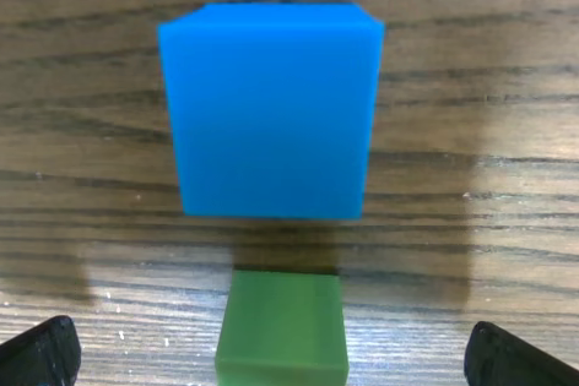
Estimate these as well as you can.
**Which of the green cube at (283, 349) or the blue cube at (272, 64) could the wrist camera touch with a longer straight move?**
The green cube.

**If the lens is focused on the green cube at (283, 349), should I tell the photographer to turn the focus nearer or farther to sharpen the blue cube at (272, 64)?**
Nearer.

